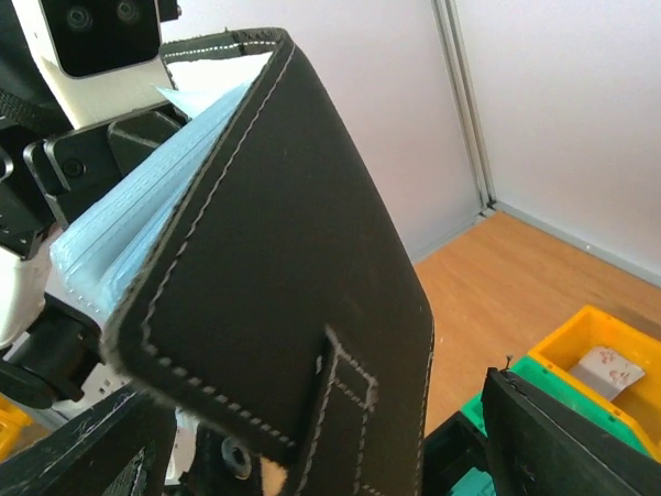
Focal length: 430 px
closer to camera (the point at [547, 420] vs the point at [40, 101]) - the point at [547, 420]
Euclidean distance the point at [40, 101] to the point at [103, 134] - 8.1 centimeters
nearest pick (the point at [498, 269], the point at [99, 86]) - the point at [99, 86]
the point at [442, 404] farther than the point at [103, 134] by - 50.0 centimeters
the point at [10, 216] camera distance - 26.4 centimeters
